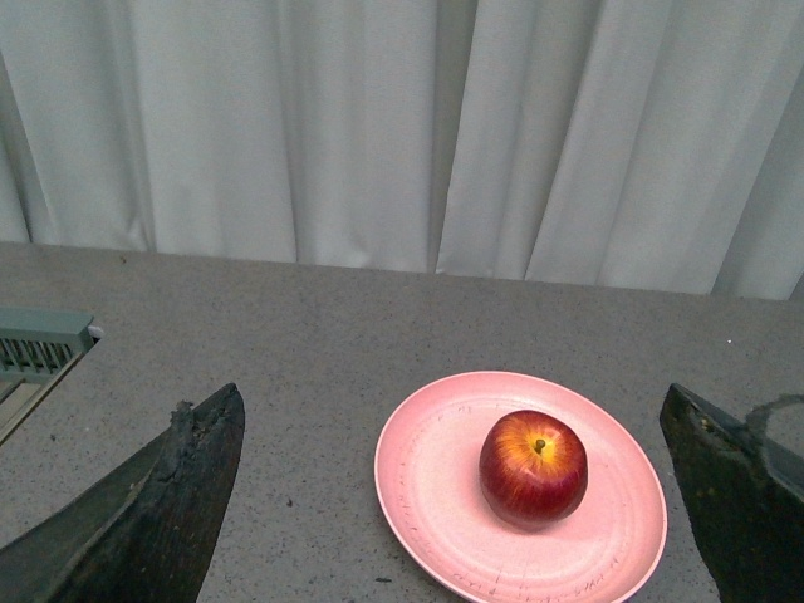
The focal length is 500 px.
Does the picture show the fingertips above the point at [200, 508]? Yes
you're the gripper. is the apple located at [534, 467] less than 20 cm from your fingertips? No
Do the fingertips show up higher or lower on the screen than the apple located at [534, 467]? Higher
